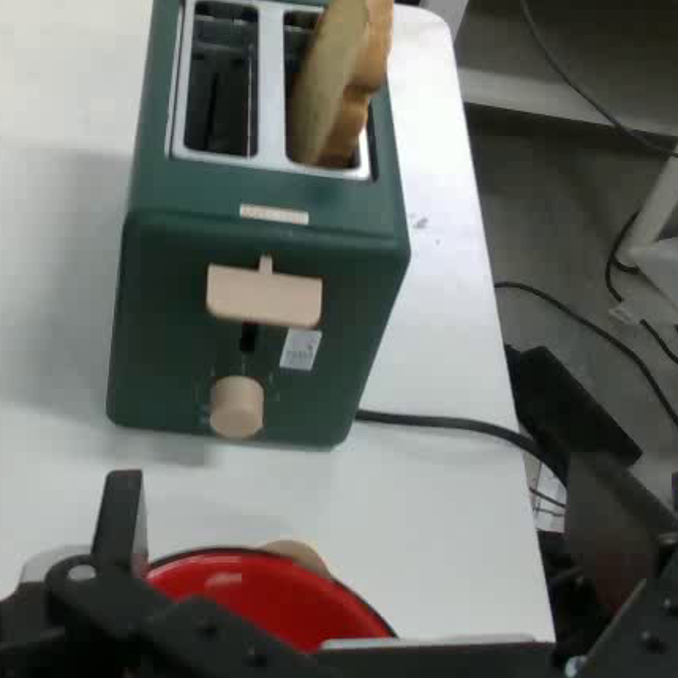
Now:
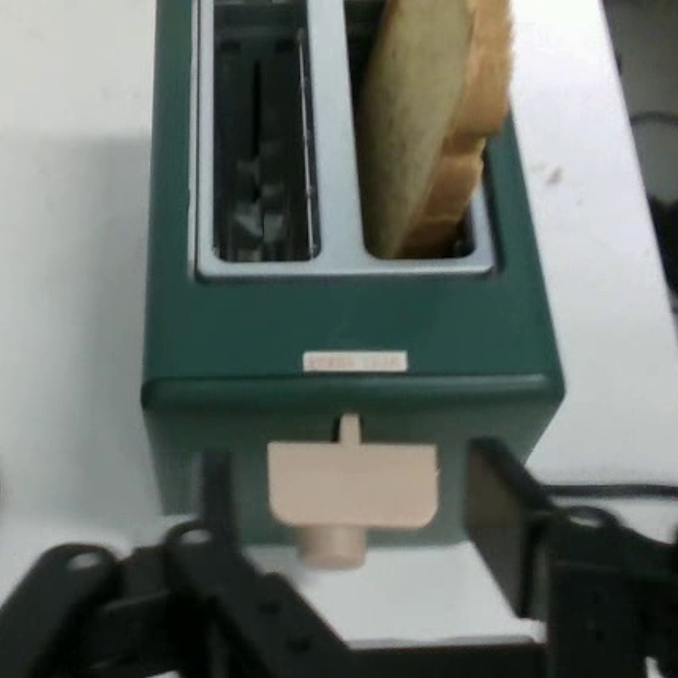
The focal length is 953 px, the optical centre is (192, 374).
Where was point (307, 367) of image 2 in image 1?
[242, 213]
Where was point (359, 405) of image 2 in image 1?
[274, 247]
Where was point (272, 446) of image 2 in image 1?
[212, 267]
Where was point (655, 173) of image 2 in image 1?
[513, 331]
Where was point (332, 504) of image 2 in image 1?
[250, 304]
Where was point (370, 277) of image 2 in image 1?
[288, 172]
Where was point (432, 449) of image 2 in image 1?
[320, 281]
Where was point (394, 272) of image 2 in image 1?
[304, 172]
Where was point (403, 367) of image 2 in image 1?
[306, 222]
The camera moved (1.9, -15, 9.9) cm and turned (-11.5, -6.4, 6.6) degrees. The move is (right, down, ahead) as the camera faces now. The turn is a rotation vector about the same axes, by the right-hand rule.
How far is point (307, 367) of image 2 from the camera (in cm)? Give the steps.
Match in image 1: (242, 213)
Lens distortion: small
Without the rotation = (242, 213) rotated by (11.5, 6.4, -6.6) degrees = (324, -8)
Disparity in y = -8 - 367 = -375 px
Pixels from centre = -8 - 374 = -382 px
Depth = (focal length · move down - pixels from centre · move ahead) / disparity = (953 · (-15) - (-382) · 9.9) / (-375) = (-14295 - (-3781.8)) / (-375) = -10513.2 / (-375) = 28.0 cm
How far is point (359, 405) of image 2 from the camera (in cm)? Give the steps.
Match in image 1: (274, 247)
Lens distortion: small
Without the rotation = (274, 247) rotated by (11.5, 6.4, -6.6) degrees = (362, 25)
Disparity in y = 25 - 405 = -380 px
Pixels from centre = 25 - 374 = -349 px
Depth = (focal length · move down - pixels from centre · move ahead) / disparity = (953 · (-15) - (-349) · 9.9) / (-380) = (-14295 - (-3455.1)) / (-380) = -10839.9 / (-380) = 28.5 cm
